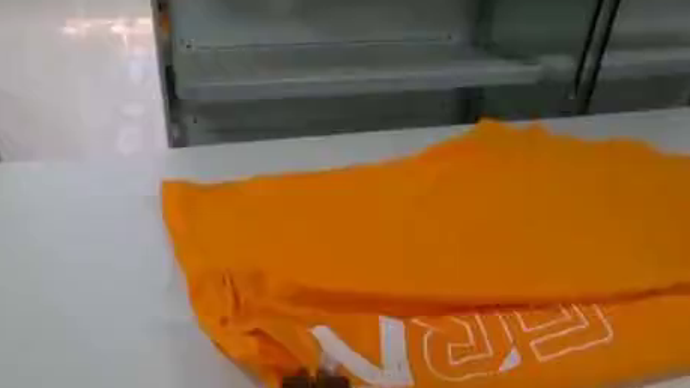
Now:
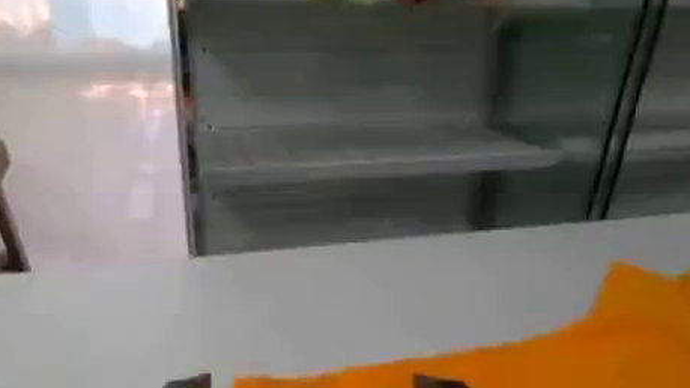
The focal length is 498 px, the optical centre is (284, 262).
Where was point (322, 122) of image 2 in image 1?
[303, 42]
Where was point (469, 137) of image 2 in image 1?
[451, 56]
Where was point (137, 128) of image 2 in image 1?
[115, 52]
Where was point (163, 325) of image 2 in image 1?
[135, 200]
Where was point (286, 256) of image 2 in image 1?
[255, 148]
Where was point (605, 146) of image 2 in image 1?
[581, 60]
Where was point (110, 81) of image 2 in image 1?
[85, 1]
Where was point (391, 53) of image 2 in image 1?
out of view
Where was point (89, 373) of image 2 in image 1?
[66, 236]
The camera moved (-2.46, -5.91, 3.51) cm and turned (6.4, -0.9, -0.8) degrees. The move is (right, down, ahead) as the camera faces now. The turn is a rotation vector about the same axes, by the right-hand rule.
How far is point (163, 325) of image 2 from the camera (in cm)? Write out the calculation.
In image 1: (135, 200)
Lens distortion: small
Without the rotation = (135, 200) rotated by (-6.4, 0.9, 0.8) degrees = (145, 254)
Disparity in y = 254 - 325 = -71 px
Pixels from centre = 254 - 262 = -8 px
Depth = (focal length * move down - pixels from centre * move ahead) / disparity = (498 * (-5.91) - (-8) * 3.51) / (-71) = (-2943.18 - (-28.08)) / (-71) = -2915.1 / (-71) = 41.1 cm
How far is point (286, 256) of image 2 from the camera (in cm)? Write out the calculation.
In image 1: (255, 148)
Lens distortion: small
Without the rotation = (255, 148) rotated by (-6.4, 0.9, 0.8) degrees = (265, 205)
Disparity in y = 205 - 256 = -51 px
Pixels from centre = 205 - 262 = -57 px
Depth = (focal length * move down - pixels from centre * move ahead) / disparity = (498 * (-5.91) - (-57) * 3.51) / (-51) = (-2943.18 - (-200.07)) / (-51) = -2743.11 / (-51) = 53.8 cm
